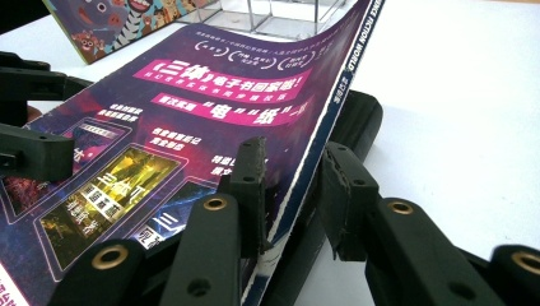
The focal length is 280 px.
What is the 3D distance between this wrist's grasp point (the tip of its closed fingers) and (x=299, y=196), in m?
0.031

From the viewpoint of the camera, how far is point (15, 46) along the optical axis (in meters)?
0.377

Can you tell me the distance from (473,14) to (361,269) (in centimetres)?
33.7

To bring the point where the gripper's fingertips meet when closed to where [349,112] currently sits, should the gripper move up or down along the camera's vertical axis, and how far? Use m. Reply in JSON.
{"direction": "up", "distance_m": 0.031}

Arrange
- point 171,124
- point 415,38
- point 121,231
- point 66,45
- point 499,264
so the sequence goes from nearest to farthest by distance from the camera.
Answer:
point 499,264 < point 121,231 < point 171,124 < point 415,38 < point 66,45

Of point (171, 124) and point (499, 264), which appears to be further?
point (171, 124)

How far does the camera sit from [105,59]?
1.081 feet

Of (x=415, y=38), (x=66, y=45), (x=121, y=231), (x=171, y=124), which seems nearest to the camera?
(x=121, y=231)

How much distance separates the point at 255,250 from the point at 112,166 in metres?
0.104

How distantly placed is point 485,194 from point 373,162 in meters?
0.066

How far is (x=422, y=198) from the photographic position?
16.6cm

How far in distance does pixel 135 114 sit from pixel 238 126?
0.228 ft

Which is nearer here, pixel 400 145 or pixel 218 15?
pixel 400 145

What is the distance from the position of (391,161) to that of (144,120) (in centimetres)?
16.3

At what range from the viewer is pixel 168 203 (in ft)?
0.383

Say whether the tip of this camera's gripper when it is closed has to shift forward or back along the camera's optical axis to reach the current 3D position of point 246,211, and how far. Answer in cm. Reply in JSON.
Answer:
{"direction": "back", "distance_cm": 3.8}

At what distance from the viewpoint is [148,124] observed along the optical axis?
0.168 m

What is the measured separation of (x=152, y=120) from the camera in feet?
0.559

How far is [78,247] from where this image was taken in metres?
0.102

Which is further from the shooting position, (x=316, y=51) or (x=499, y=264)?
(x=316, y=51)

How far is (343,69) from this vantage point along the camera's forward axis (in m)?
0.091

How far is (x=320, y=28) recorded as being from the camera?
31.6 cm

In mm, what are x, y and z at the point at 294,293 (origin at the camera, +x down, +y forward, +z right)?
(59, 115, 11)

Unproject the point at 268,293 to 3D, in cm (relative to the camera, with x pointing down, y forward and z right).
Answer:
(5.6, 10.9, -0.1)

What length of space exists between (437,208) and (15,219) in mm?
213

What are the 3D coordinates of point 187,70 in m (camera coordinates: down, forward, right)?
(-0.060, 0.202, -0.060)

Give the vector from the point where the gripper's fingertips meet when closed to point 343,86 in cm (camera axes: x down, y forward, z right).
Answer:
(-2.8, -2.2, 1.5)
